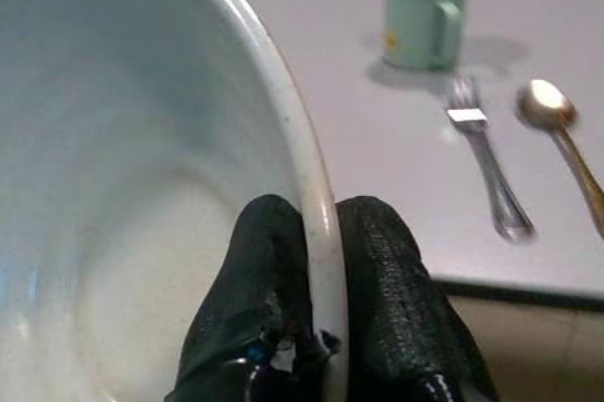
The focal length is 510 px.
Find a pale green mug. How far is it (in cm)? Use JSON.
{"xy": [421, 15], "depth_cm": 49.4}
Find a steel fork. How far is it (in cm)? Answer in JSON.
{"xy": [487, 156], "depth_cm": 38.2}
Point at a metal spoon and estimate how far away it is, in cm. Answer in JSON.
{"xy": [575, 156], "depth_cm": 36.6}
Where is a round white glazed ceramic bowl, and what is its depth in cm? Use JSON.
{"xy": [64, 212], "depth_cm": 15.0}
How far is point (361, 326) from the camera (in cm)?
6.2
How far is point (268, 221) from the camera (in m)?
0.074
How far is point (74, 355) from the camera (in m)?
0.146
